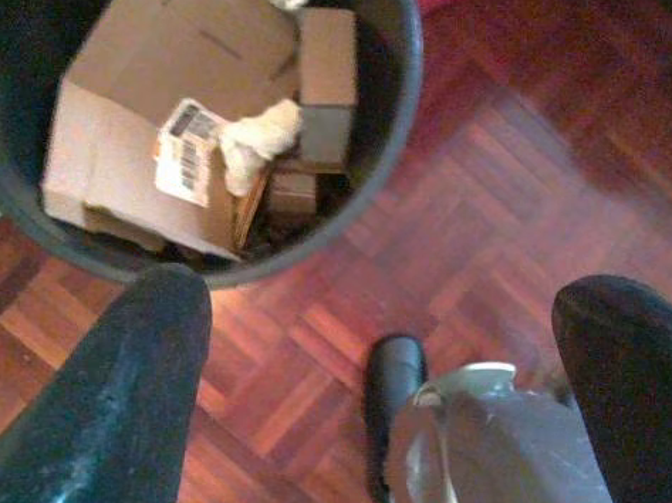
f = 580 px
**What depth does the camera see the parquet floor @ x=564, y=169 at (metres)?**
It's about 0.658 metres away.

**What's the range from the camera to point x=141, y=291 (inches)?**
Maybe 3.3 inches.

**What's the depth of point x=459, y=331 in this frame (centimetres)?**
I'd estimate 63.3 centimetres.

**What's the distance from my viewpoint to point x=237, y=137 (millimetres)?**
Somewhere near 454 millimetres.

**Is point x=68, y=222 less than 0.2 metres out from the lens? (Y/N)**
N

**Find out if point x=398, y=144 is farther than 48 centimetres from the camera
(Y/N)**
N

